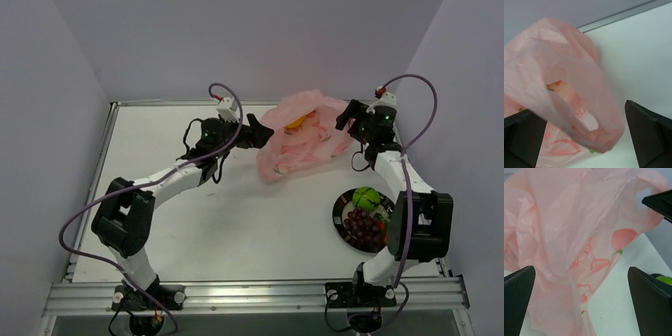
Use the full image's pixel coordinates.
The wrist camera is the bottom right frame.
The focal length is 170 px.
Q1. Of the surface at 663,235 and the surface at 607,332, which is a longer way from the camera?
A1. The surface at 663,235, it's more distant.

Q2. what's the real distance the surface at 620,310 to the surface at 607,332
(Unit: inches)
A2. Estimated: 3 inches.

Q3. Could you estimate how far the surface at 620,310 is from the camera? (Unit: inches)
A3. I'd say 16 inches.

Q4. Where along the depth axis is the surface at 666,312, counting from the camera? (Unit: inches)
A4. The depth is 3 inches.

